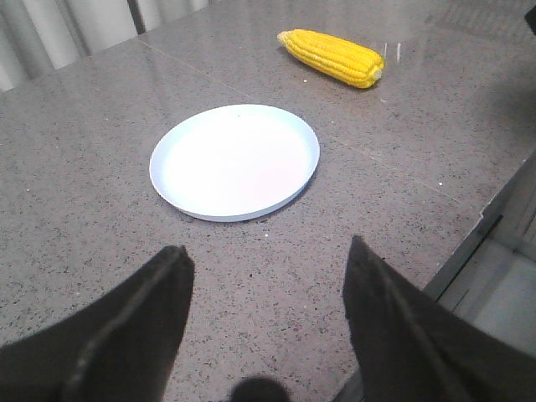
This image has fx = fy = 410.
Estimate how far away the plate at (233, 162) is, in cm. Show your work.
Actual size: about 18.1 cm
Edge pixels: (150, 180), (318, 146)
Apparent size = sqrt((318 - 150)^2 + (180 - 146)^2) = 171 px
Distance = focal length * actual size / apparent size = 410 * 18.1 / 171 = 43.4 cm
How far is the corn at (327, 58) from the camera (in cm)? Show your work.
Actual size: about 5.0 cm
Edge pixels: (323, 71), (336, 37)
Apparent size = sqrt((336 - 323)^2 + (71 - 37)^2) = 36 px
Distance = focal length * actual size / apparent size = 410 * 5.0 / 36 = 56.9 cm
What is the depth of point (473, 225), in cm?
37.1
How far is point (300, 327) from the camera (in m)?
0.32
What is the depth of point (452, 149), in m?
0.45
